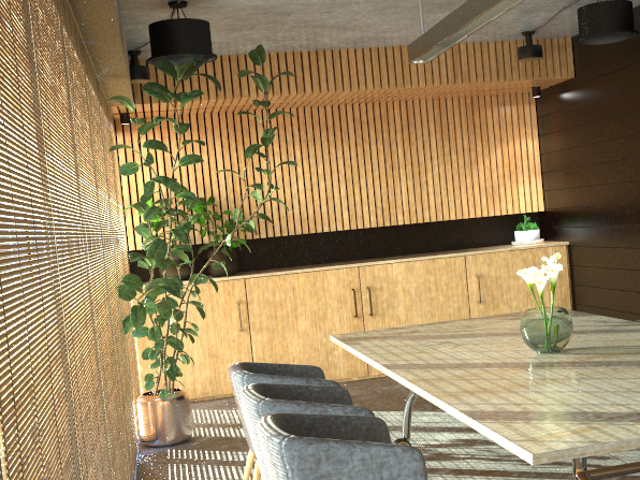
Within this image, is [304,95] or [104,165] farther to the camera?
[304,95]

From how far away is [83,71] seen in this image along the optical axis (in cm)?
606

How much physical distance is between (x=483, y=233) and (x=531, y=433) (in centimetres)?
812

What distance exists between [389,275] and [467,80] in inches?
89.0

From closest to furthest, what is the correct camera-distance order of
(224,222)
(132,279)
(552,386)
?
(552,386) → (132,279) → (224,222)

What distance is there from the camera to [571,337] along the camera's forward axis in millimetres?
5675

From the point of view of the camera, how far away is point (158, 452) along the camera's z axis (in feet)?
25.9

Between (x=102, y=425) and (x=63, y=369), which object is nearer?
(x=63, y=369)

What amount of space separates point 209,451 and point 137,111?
387 centimetres

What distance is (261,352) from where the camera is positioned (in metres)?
10.2

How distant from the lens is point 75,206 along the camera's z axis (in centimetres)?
444

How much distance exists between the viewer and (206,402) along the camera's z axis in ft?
32.8

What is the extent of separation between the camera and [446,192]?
11138mm

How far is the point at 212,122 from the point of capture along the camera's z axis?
429 inches

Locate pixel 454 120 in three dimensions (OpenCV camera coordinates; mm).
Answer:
(1588, -1403, 11168)

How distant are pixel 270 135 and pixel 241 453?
2.60 metres

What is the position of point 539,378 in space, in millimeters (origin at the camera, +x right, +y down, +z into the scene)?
(1049, 662, 4479)

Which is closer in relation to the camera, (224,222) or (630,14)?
(630,14)

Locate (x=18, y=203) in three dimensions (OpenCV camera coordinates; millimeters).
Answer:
(-806, -97, 2623)

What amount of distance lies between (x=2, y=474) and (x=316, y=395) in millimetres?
3365

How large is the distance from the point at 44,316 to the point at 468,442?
482 cm

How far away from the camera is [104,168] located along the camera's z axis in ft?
24.4

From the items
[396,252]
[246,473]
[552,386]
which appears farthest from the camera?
[396,252]
